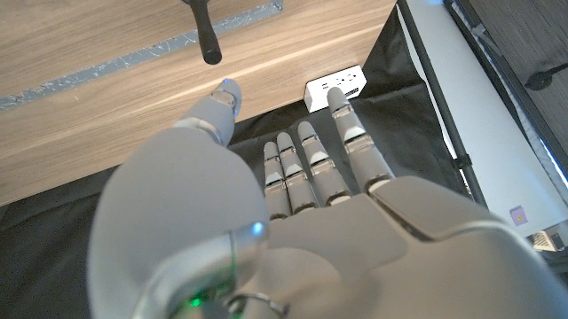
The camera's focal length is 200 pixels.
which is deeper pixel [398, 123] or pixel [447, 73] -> It's pixel [447, 73].
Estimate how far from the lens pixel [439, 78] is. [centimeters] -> Maybe 123.8 cm.
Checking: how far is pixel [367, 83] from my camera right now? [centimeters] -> About 54.0 cm from the camera.
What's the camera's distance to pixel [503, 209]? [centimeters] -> 104.2 cm.
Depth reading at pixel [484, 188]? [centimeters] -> Around 107.0 cm.
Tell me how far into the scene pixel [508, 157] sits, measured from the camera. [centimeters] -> The camera is 109.3 cm from pixel [508, 157].
